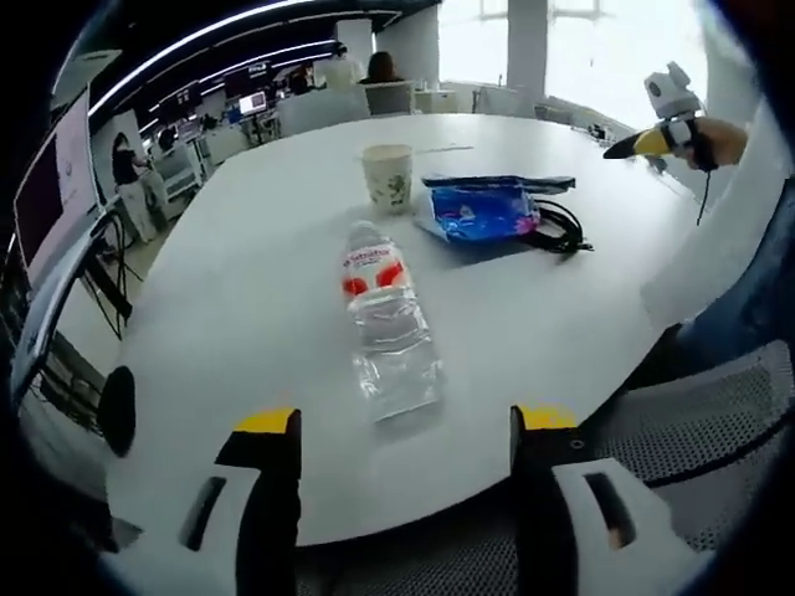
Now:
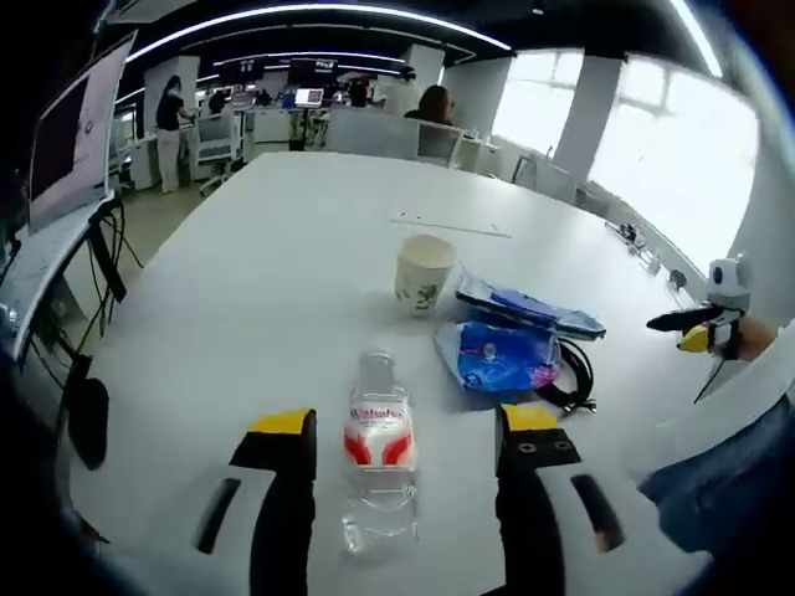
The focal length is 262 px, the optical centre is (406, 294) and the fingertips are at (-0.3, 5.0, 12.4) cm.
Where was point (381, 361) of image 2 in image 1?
[366, 229]
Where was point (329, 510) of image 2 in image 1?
[346, 381]
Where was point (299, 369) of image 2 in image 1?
[299, 274]
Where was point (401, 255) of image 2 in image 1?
[364, 159]
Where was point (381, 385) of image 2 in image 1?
[369, 242]
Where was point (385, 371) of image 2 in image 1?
[371, 233]
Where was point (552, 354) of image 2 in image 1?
[528, 206]
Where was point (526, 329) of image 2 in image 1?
[495, 190]
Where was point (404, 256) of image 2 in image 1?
[366, 158]
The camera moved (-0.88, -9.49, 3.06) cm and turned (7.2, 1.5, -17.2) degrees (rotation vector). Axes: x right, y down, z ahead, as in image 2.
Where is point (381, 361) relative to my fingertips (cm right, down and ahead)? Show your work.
In image 1: (366, 229)
Lens distortion: small
With the camera's turn undone = (366, 229) rotated by (-7.2, -1.5, 17.2) degrees = (376, 253)
Disparity in y = 253 - 361 = -108 px
Pixels from centre = 253 - 294 = -41 px
Depth = (focal length * move down - pixels from centre * move ahead) / disparity = (262 * (-9.49) - (-41) * 3.06) / (-108) = (-2486.38 - (-125.46)) / (-108) = -2360.92 / (-108) = 21.9 cm
Right of the camera ≈ -2.1 cm
Down from the camera ≈ 5.8 cm
Offset = (right, down, depth) - fingertips = (-2.1, 5.8, 21.9) - (-0.3, 5.0, 12.4) = (-1.8, 0.8, 9.5) cm
Between the fingers? no
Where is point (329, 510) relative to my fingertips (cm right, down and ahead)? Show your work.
In image 1: (346, 381)
Lens distortion: too large to triangulate
Estimated depth ≈ 14.3 cm
Right of the camera ≈ -5.9 cm
Down from the camera ≈ 16.7 cm
Offset = (right, down, depth) - fingertips = (-5.9, 16.7, 14.3) - (-0.3, 5.0, 12.4) = (-5.6, 11.7, 1.9) cm
Between the fingers? no
